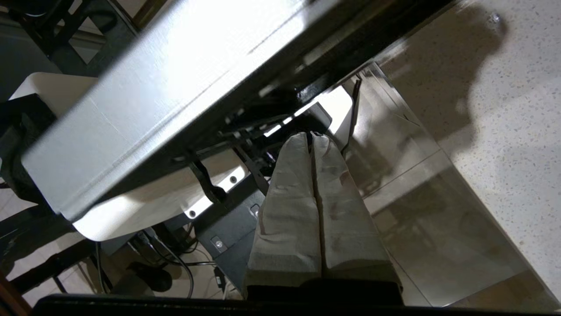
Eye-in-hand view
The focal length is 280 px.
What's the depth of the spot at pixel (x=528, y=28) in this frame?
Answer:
0.27 metres.
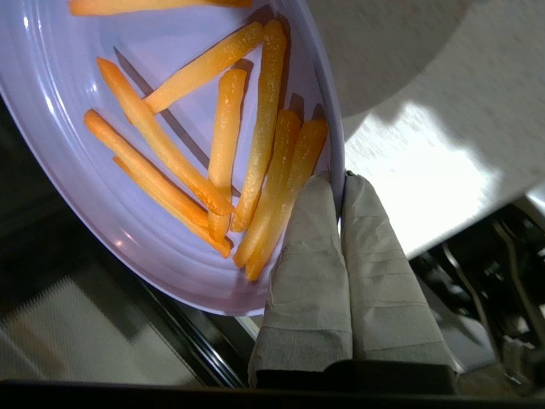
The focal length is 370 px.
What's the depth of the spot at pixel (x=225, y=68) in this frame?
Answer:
0.15 metres.
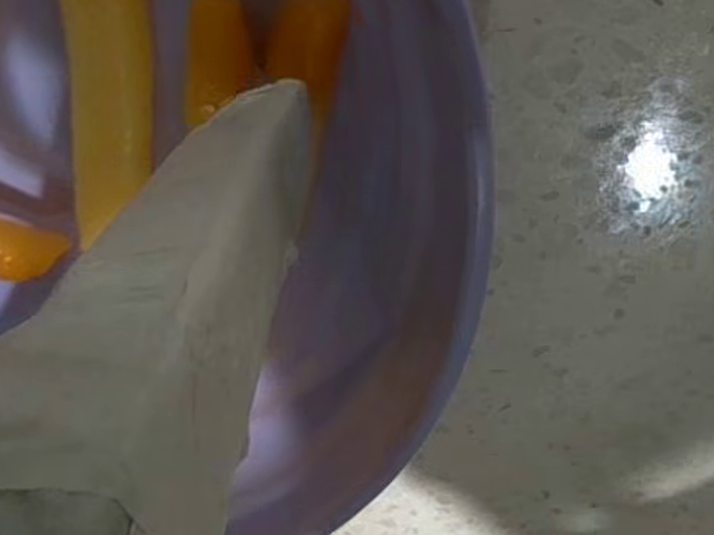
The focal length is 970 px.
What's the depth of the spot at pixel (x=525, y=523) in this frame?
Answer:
0.19 metres.
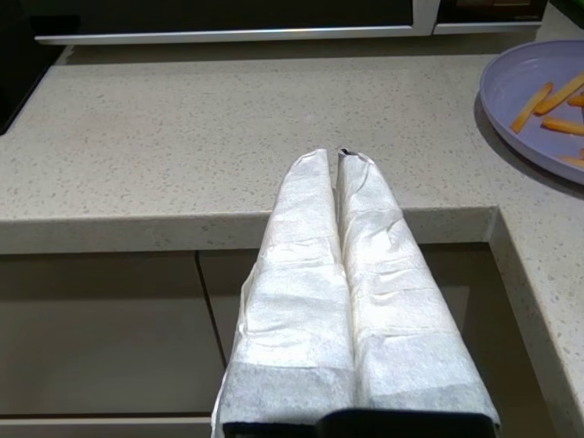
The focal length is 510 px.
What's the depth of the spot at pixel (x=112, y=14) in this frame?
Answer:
0.45 metres.
